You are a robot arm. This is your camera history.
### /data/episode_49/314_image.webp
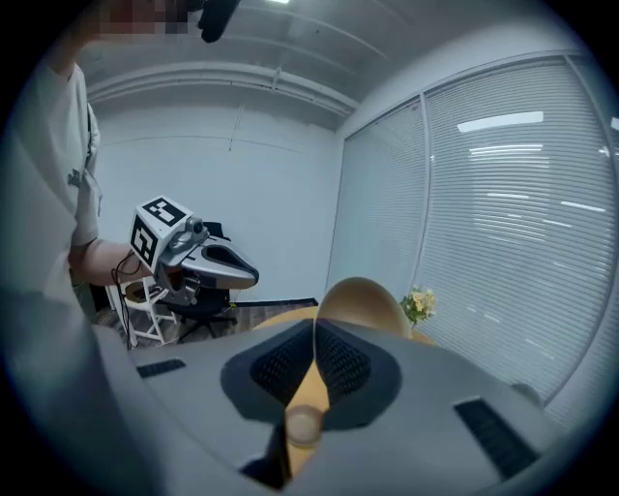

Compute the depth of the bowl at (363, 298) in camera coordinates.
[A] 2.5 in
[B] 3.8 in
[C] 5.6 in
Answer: [C]
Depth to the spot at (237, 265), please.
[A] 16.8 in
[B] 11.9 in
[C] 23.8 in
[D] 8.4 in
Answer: [D]
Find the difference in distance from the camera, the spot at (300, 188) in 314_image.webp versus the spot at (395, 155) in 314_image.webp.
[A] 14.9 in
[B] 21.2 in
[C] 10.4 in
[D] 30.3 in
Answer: [D]
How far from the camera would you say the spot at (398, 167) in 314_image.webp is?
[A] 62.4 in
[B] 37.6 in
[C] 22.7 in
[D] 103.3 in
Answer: [B]
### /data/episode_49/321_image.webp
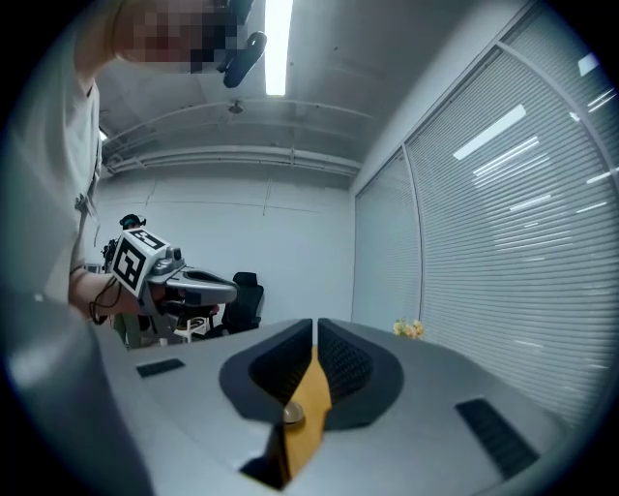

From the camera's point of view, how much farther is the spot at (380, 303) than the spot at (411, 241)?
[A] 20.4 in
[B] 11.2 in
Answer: [B]
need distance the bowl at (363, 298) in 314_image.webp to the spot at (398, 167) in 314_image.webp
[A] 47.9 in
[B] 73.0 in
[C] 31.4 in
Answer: [A]
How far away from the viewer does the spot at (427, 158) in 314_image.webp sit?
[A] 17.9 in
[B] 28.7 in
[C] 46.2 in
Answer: [B]
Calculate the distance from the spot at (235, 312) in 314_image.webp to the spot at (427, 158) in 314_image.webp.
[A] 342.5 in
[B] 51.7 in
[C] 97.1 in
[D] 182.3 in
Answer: [C]
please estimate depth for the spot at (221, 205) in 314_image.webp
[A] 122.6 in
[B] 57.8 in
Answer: [B]
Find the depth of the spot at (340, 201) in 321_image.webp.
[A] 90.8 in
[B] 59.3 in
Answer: [A]
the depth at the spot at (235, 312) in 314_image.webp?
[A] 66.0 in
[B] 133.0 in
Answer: [A]
